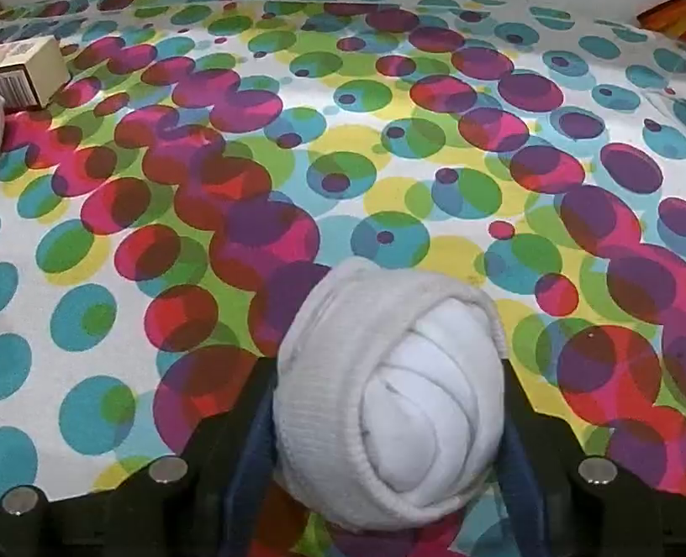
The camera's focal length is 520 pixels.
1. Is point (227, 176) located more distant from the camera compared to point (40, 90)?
No
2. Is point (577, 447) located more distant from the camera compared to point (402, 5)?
No
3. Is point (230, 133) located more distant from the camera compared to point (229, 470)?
Yes
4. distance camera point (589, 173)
17.5 cm
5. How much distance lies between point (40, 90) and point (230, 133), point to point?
11.1 cm
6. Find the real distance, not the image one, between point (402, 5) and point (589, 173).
15.2 cm
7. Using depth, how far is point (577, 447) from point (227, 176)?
14.7 cm
